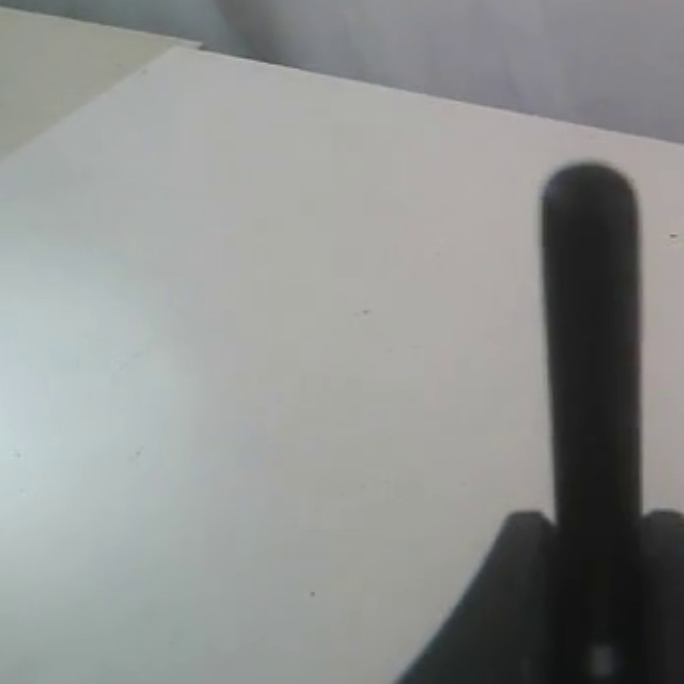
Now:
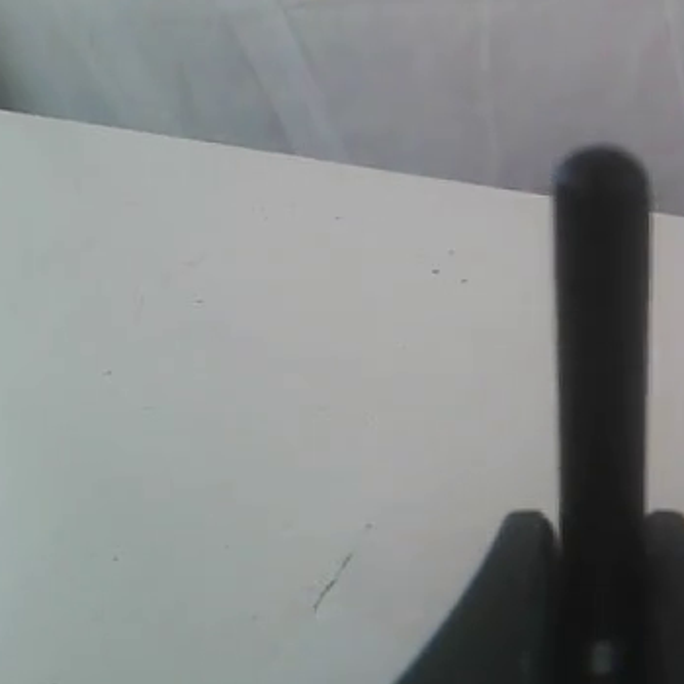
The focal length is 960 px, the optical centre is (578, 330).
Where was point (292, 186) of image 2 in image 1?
[531, 144]
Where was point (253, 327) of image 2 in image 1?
[490, 277]
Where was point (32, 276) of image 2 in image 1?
[297, 216]
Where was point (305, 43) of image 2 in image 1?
[550, 6]
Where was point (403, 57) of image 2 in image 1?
[645, 20]
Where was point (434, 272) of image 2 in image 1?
[665, 235]
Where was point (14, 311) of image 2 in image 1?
[282, 247]
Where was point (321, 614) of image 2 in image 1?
hidden
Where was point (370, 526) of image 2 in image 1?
hidden
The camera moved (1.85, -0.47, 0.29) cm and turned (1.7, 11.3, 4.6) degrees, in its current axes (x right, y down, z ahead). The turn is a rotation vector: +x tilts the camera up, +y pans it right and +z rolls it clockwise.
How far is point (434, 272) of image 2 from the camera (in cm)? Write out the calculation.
Match in image 1: (665, 235)
Lens distortion: small
Without the rotation = (665, 235) rotated by (-1.7, -11.3, -4.6) degrees = (468, 265)
Parallax in x = 468 - 434 = 34 px
Pixels from centre = 468 - 578 = -110 px
Depth = (focal length * move right - pixels from centre * move ahead) / parallax = (960 * 1.85 - (-110) * 0.29) / 34 = (1776 - (-31.9)) / 34 = 1807.9 / 34 = 53.2 cm
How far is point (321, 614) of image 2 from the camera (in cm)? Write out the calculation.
Match in image 1: hidden, so can't triangulate
Estimated depth ~ 38.7 cm
